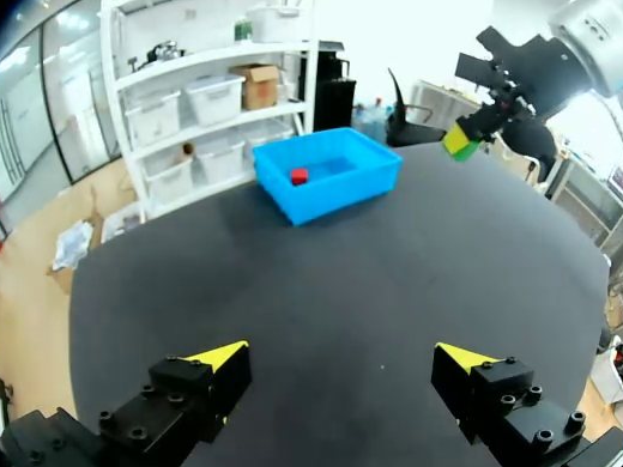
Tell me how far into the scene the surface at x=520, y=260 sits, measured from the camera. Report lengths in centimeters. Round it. 36 centimeters
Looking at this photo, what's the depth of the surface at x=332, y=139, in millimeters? 519 millimeters
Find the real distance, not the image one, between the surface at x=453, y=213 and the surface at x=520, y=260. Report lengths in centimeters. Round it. 17 centimeters
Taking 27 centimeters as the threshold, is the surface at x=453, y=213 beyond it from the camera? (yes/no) yes
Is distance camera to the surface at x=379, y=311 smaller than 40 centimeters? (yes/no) yes
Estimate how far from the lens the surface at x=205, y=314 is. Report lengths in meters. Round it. 0.28 meters
